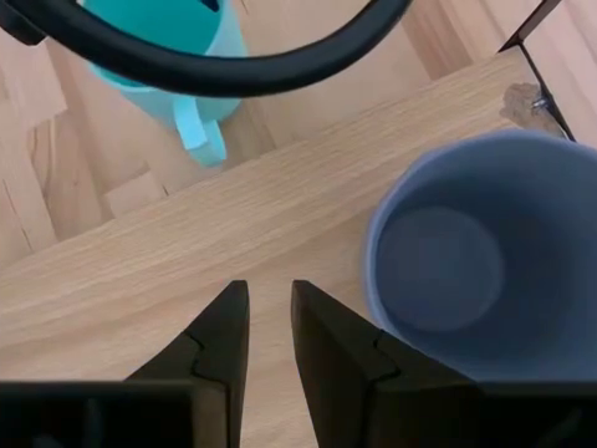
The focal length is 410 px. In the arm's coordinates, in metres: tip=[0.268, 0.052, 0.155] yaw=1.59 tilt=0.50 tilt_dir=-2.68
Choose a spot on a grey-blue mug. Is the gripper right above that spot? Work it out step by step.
Grey-blue mug: at (470, 260)
Where the gripper would land: (312, 277)
Offset right in the image ≈ 0.082 m
Offset up in the image ≈ 0.010 m
Image right, in the arm's axes = (cos(yaw), sin(yaw)) = (cos(1.59), sin(1.59)) = (-0.019, 1.000)
Image up, in the arm's axes = (-sin(yaw), cos(yaw)) = (-1.000, -0.019)
Move = offset right · image right + offset up · image up = 0.082 · (-0.019, 1.000) + 0.010 · (-1.000, -0.019) = (-0.012, 0.082) m
New position = tip + move = (0.268, 0.052) + (-0.012, 0.082) = (0.256, 0.134) m
Length of the move = √((-0.012)² + 0.082²) = 0.083 m
Lined up (within 0.02 m)? 0.083 ≥ 0.02, so no
